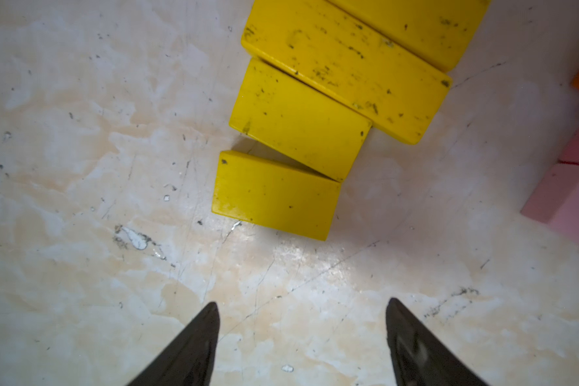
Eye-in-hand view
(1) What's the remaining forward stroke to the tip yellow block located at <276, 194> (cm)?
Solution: About 3.5 cm.
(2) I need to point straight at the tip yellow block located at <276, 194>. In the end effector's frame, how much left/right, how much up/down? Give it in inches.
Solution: Left 0.5 in / up 1.5 in.
